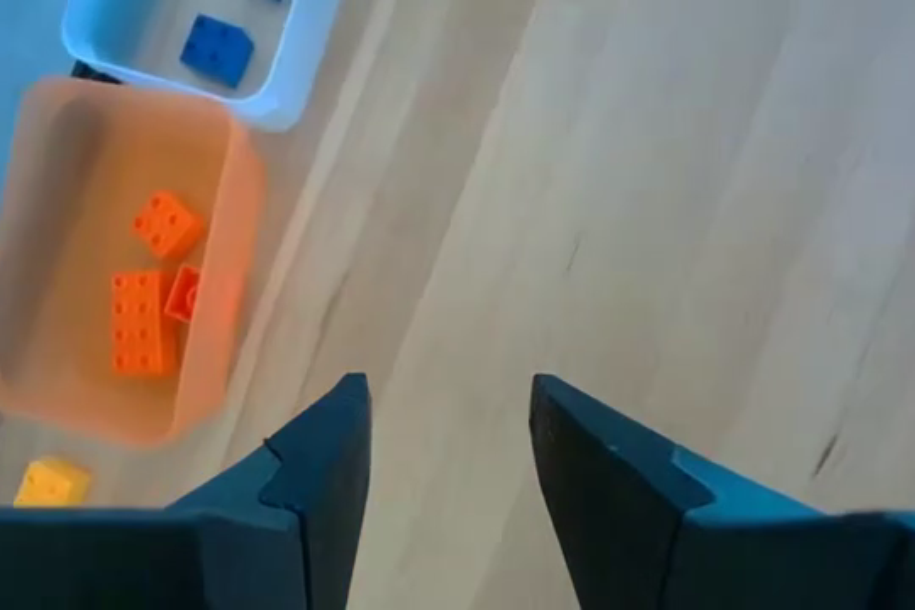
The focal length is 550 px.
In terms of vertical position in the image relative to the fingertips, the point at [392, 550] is further down.
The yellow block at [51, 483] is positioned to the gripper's left.
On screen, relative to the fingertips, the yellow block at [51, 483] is lower.
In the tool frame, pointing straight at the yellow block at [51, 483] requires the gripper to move down.
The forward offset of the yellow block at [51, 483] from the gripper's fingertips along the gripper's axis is 19 cm.
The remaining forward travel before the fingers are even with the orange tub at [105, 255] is 26 cm.
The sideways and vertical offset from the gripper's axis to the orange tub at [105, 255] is 21 cm to the left and 3 cm down.
